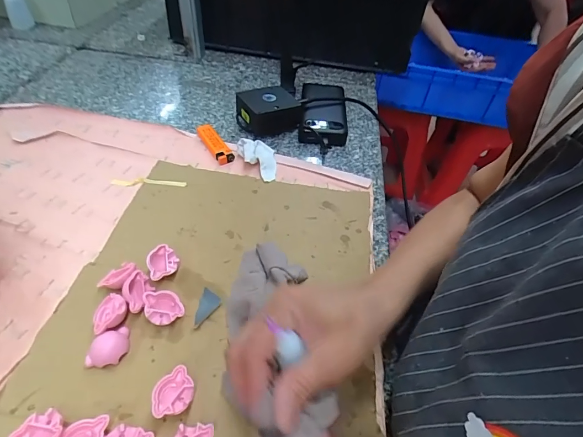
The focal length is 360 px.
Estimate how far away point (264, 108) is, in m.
0.510
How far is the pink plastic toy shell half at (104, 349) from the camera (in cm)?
29.0
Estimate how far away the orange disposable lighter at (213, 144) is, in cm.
49.5
